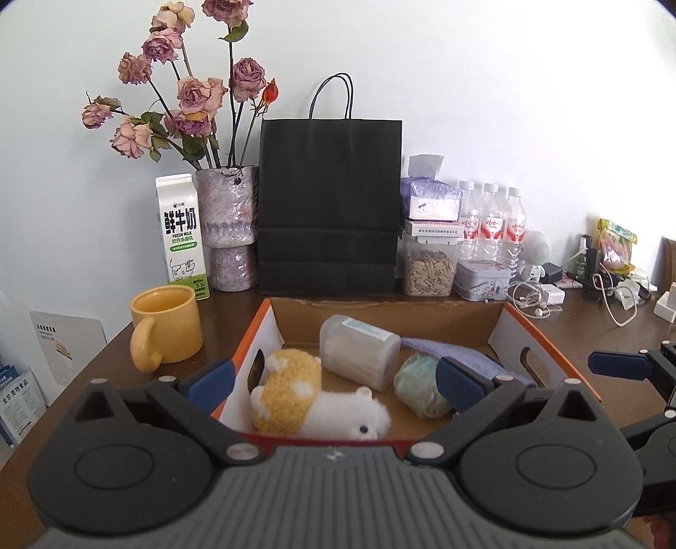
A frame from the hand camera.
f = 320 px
Could you check which is nearer to the camera, the open cardboard box located at (x=503, y=334) or the tin located at (x=484, y=275)?
a. the open cardboard box b. the tin
a. the open cardboard box
Please report the distance between the lens and the yellow mug located at (x=167, y=332).
a. 0.346 meters b. 0.115 meters c. 0.199 meters
a. 0.346 meters
The milk carton located at (x=182, y=237) or the small greenish bag located at (x=418, y=387): which one is farther away from the camera?
a. the milk carton b. the small greenish bag
a. the milk carton
From this vantage point, how far off is the black paper bag located at (x=330, y=207)?
a. 0.310 meters b. 0.960 meters c. 0.545 meters d. 1.691 meters
c. 0.545 meters
Looking at this photo, is the seed jar located at (x=429, y=266) or pixel (x=296, y=322) farther from where the picture was taken?
a. pixel (x=296, y=322) b. the seed jar located at (x=429, y=266)
b. the seed jar located at (x=429, y=266)
am i right that pixel (x=513, y=396) is further from camera than pixel (x=303, y=278)
a. Yes b. No
b. No
